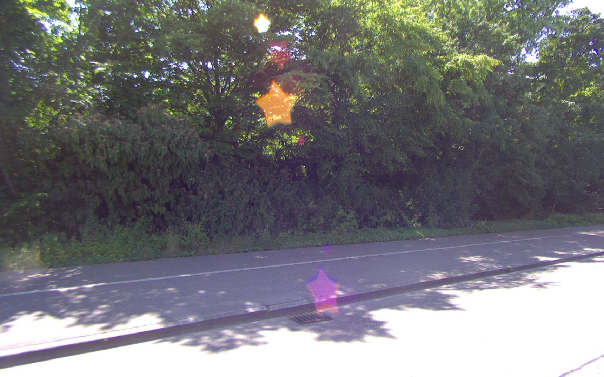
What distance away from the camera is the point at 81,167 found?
29.7ft

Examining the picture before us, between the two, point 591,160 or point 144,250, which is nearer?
point 144,250

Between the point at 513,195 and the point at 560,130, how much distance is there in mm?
9112

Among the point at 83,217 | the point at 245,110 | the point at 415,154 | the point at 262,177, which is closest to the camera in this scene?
the point at 83,217

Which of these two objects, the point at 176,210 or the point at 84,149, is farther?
the point at 176,210

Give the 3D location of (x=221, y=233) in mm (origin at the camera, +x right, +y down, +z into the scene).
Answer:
(-2275, 1231, 9852)

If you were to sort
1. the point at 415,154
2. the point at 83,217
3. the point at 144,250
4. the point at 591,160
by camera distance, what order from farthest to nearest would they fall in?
the point at 591,160
the point at 415,154
the point at 83,217
the point at 144,250

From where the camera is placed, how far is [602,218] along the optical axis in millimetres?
20247

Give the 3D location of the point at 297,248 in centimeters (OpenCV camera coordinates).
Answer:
(-13, 160, 954)

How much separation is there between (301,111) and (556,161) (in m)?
18.8

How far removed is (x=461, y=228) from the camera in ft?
45.4

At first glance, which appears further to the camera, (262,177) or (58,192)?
(262,177)

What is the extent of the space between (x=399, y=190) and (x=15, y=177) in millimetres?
12582

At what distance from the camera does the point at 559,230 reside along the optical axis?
47.6ft

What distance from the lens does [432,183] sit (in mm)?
13606

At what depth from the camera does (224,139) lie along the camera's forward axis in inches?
456

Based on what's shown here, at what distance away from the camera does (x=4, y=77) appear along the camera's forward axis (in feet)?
24.8

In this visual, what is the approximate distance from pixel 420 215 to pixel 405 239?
12.3ft

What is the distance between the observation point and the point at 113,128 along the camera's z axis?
8.01 m

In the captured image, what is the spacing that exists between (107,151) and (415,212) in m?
10.7

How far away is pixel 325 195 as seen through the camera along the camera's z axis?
11526 mm

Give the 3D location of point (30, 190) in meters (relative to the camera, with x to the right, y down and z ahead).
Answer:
(-6.64, 0.05, 8.68)

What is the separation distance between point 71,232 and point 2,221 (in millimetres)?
1905
